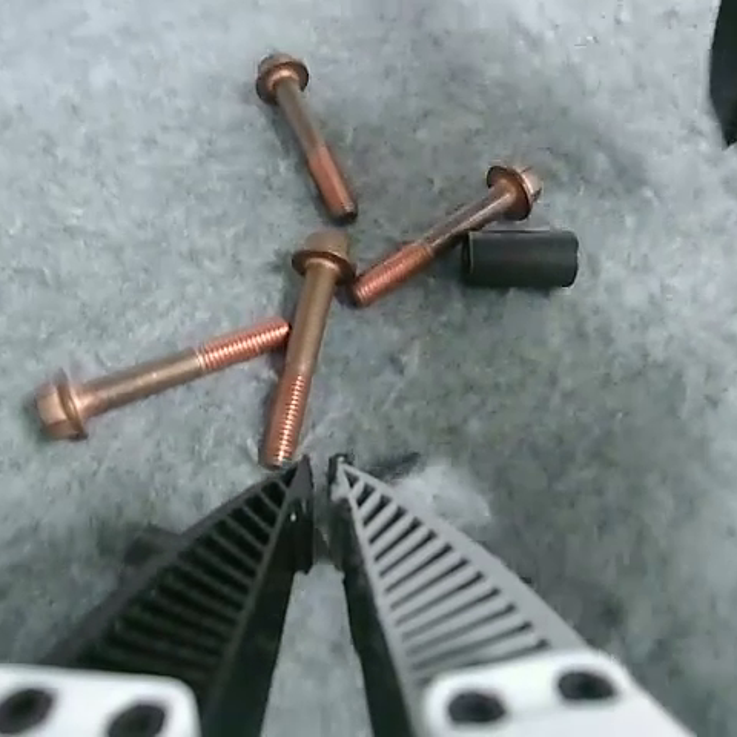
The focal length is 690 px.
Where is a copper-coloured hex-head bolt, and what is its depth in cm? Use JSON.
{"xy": [515, 188], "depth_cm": 22.9}
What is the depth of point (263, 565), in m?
0.102
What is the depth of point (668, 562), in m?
0.182
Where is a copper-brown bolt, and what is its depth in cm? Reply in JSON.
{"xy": [283, 76], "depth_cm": 25.6}
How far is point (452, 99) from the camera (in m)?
0.268
